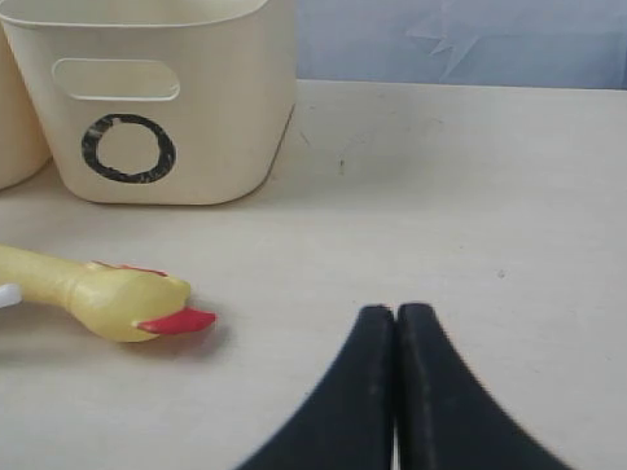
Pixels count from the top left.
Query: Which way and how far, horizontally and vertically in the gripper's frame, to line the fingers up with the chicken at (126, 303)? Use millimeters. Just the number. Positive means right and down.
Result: -143, 113
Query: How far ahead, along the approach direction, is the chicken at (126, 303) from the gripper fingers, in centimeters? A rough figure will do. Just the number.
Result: 20
